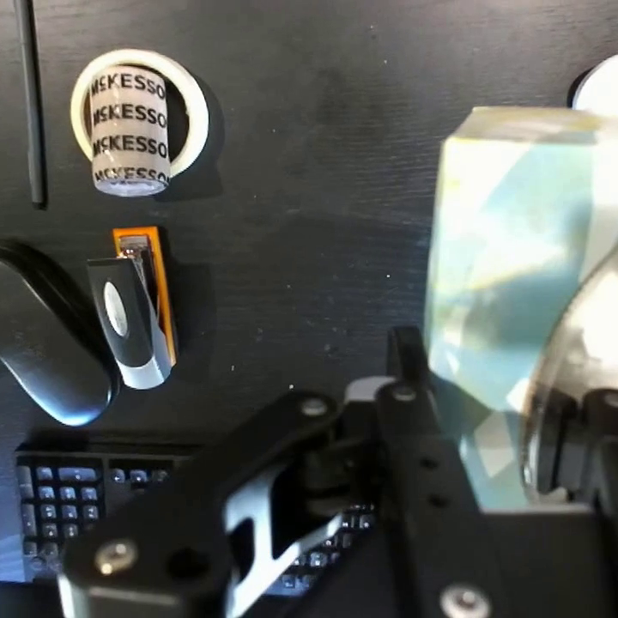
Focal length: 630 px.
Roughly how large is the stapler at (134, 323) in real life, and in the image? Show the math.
True size ~ 12.8 cm
Edges: (119, 228), (145, 388)
Apparent size = sqrt((145 - 119)**2 + (388 - 228)**2) = 162 px
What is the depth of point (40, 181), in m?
0.50
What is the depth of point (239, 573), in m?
0.10
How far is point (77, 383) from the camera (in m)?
0.51
